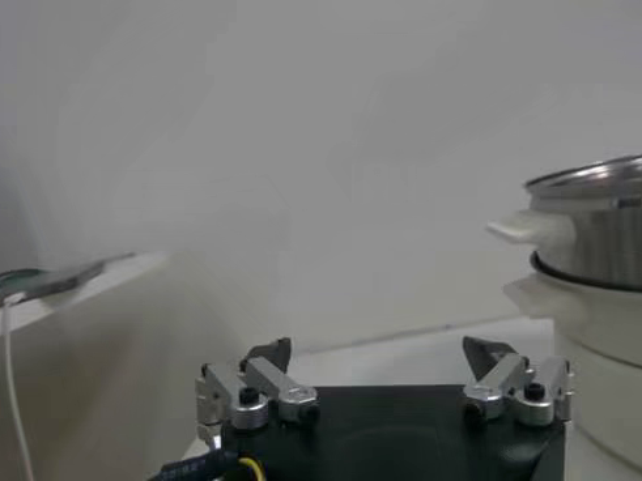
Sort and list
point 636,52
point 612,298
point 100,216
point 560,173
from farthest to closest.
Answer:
point 100,216 → point 636,52 → point 560,173 → point 612,298

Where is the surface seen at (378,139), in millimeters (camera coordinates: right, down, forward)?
(88, -152, 648)

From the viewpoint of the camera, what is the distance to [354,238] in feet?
2.208

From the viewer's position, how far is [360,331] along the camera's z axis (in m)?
0.693

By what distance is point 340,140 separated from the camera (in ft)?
2.152

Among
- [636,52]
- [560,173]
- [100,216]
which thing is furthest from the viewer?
[100,216]

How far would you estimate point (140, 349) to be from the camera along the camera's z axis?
74.8 cm

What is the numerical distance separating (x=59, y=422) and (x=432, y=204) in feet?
2.453

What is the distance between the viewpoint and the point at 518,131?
61.6cm

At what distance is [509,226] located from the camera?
1.071ft

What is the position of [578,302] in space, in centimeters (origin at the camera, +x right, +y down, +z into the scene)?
(18.5, 4.5, 29.5)

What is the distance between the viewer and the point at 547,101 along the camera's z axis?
60.4 centimetres

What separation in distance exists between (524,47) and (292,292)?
50.3 centimetres

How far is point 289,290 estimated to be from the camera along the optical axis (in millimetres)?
700

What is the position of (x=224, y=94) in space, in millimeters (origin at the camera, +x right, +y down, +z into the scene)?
(-146, -222, 671)

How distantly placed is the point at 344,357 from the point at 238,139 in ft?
1.216

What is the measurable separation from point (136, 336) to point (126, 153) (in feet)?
0.990

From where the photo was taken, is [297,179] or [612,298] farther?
[297,179]

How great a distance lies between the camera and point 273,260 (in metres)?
0.696

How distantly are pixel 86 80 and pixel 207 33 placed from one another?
205mm

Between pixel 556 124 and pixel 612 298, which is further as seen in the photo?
pixel 556 124

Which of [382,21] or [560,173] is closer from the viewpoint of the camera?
[560,173]

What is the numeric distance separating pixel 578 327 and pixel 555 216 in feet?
0.279
